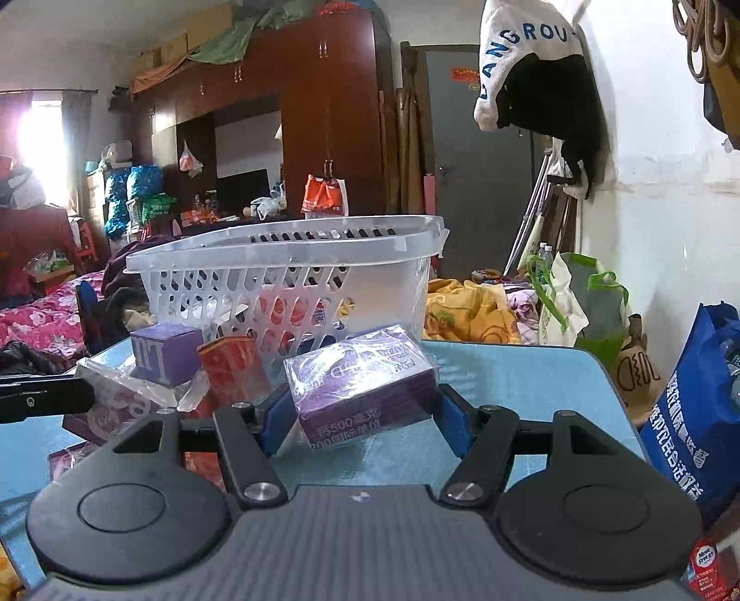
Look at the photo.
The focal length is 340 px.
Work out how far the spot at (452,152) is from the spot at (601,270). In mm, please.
2002

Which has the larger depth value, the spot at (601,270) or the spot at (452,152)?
spot at (452,152)

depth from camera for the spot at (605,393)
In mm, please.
232

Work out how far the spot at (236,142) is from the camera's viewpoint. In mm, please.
2908

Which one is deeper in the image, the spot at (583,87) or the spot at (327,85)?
spot at (327,85)

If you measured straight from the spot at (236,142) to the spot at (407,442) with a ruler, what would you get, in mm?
3444

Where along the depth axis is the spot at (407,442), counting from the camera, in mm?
213

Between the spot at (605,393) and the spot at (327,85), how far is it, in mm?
2583

